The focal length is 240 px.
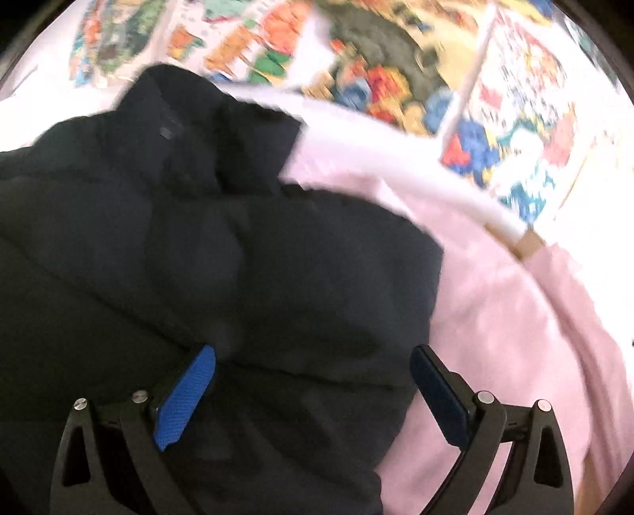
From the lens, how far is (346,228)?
14.8 cm

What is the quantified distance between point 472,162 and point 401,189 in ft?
0.45

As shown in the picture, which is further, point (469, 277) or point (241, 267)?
point (469, 277)

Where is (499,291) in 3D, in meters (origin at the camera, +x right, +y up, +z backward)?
(0.162, -0.015, -0.165)

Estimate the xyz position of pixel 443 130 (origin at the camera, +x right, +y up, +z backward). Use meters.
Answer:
(0.205, 0.225, -0.290)

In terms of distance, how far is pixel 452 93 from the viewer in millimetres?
246

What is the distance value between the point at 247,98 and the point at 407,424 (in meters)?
0.47

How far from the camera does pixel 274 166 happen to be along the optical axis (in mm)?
185

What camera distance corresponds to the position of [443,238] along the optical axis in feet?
0.71

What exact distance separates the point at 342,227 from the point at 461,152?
0.32 m

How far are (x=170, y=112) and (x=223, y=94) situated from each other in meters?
0.07

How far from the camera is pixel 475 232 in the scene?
241 mm

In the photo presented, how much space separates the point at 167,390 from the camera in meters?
0.07

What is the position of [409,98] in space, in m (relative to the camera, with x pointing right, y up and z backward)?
(0.148, 0.266, -0.276)

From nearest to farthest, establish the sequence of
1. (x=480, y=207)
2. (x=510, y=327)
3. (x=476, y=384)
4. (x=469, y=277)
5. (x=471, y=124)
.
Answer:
(x=476, y=384), (x=510, y=327), (x=469, y=277), (x=471, y=124), (x=480, y=207)

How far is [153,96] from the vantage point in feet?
0.52

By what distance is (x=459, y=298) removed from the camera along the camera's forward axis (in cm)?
16.3

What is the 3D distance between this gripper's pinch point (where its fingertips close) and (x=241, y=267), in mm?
57

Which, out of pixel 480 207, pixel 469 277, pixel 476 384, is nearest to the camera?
pixel 476 384

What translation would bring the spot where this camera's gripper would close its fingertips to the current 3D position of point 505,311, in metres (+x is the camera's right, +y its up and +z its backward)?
(0.155, 0.007, -0.021)

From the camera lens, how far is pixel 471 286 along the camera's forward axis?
17.0 centimetres

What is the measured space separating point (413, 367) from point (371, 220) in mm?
99

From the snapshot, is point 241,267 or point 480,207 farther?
point 480,207

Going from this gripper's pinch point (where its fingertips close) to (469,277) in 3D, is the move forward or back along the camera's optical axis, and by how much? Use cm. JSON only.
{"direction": "forward", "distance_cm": 4.8}

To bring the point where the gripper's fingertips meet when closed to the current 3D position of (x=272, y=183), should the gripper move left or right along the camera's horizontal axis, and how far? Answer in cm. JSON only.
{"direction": "left", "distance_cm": 3.4}

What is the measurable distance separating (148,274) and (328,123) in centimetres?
34.3

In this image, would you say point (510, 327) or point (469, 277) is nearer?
point (510, 327)
